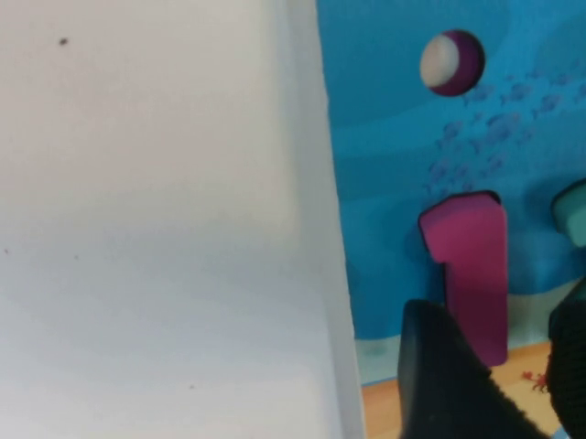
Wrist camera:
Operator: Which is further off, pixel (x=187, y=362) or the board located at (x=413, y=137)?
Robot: It would be pixel (x=187, y=362).
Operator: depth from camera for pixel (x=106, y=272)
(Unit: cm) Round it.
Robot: 13 centimeters.
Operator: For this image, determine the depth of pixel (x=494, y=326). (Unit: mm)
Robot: It's roughly 117 millimeters from the lens.
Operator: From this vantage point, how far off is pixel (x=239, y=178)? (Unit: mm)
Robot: The depth is 120 millimeters.
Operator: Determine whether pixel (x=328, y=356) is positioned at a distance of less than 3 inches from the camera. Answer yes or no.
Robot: No
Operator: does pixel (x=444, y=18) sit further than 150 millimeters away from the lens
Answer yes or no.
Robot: No
